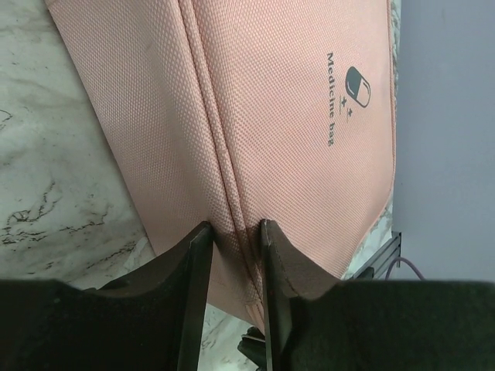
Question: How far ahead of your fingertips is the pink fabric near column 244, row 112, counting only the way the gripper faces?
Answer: 2.6 cm

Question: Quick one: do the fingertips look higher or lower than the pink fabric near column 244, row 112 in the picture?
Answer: lower

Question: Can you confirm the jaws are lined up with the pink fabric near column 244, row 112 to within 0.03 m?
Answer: no

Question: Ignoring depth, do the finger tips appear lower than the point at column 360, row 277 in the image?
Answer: no

